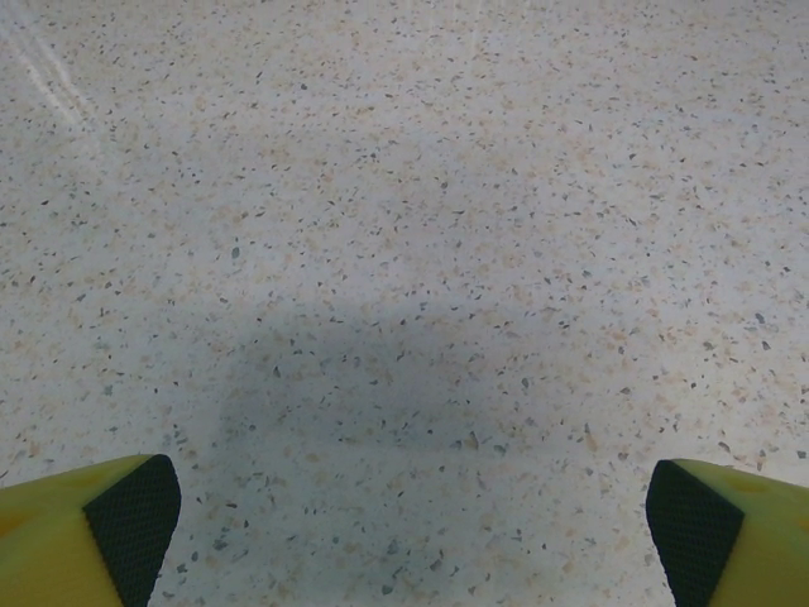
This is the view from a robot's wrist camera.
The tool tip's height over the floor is 7.3 centimeters.
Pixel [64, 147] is 0.0 centimeters above the floor.
